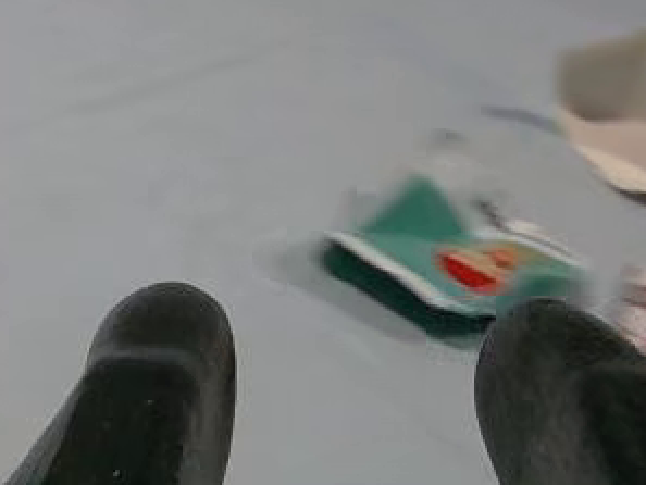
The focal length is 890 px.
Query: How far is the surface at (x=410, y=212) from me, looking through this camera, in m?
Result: Around 0.274m
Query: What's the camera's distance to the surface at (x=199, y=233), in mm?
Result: Around 258mm
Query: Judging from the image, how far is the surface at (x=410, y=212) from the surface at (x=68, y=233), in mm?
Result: Around 103mm
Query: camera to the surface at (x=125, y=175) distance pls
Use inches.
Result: Around 10.9in
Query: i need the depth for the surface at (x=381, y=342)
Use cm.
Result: Around 23.6cm
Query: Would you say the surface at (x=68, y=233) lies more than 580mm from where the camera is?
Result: No
